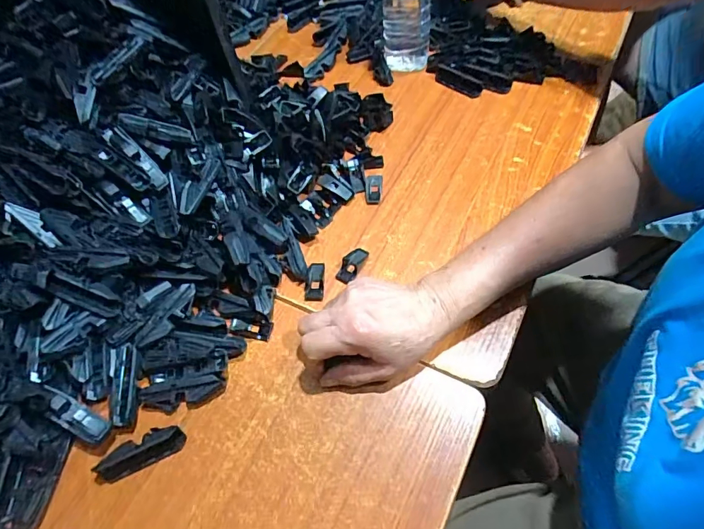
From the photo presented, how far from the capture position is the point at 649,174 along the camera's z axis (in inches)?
14.02

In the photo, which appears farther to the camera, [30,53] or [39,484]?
[30,53]

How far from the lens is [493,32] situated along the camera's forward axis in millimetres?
629

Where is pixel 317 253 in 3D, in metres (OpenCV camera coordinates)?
(-0.036, -0.012, 0.467)

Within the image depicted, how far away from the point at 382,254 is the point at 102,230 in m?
0.279

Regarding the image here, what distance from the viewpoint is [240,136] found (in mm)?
498

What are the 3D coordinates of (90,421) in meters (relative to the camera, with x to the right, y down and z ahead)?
(-0.221, 0.133, 0.370)

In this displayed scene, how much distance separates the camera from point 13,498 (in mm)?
356

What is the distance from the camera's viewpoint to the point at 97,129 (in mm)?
484

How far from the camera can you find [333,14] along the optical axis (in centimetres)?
72.0

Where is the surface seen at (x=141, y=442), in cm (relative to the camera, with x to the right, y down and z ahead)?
(-18.0, 15.2, 37.5)

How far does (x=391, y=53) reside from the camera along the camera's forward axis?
2.044 ft

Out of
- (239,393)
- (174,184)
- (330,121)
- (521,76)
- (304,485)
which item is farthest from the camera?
(521,76)

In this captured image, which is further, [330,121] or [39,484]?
[330,121]

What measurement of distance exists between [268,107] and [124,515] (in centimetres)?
47.0

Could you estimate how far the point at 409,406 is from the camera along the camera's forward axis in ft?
1.230

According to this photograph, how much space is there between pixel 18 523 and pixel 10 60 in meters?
0.447

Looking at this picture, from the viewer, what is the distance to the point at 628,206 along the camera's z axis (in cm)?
36.3

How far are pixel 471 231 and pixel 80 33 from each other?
1.577 feet

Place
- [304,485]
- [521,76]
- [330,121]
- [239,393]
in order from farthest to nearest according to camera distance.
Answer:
[521,76] → [330,121] → [239,393] → [304,485]

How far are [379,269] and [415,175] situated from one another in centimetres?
14.2

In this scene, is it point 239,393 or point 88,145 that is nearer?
point 239,393

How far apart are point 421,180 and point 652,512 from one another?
14.73 inches
